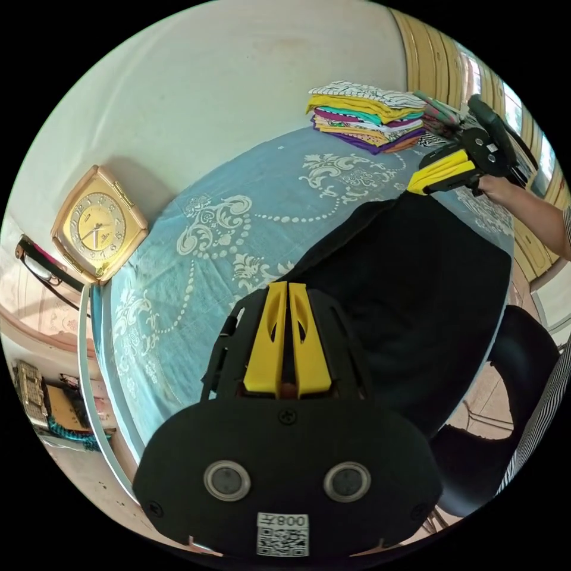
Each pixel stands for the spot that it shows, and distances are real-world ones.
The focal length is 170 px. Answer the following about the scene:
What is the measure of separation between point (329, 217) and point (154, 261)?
23.74 inches

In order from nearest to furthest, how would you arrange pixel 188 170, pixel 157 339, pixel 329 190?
pixel 157 339, pixel 329 190, pixel 188 170

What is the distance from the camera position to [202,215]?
20.13 inches

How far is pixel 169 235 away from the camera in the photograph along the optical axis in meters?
0.514

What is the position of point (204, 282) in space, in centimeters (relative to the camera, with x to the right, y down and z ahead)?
(-21.7, -2.2, 40.1)

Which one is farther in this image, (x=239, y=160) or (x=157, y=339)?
(x=239, y=160)

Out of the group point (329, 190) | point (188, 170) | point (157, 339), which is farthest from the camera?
point (188, 170)

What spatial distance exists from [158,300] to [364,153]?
3.036 ft

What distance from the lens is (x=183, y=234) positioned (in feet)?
1.633

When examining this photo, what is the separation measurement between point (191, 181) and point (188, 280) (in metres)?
0.597

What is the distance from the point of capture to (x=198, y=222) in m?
0.501

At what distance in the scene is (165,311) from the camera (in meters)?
0.394

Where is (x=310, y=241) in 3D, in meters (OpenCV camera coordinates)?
(0.054, -0.115, 0.382)

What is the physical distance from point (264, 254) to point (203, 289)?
0.178 meters

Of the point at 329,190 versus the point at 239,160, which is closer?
the point at 329,190

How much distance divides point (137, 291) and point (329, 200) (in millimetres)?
704

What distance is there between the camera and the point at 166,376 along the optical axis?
12.64 inches

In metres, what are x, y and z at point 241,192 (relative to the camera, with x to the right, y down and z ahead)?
(-0.164, -0.343, 0.514)

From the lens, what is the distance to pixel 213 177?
606 millimetres

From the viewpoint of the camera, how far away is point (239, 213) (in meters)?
0.471

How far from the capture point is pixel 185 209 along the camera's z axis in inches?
21.76

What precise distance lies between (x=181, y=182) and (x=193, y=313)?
69.3 centimetres
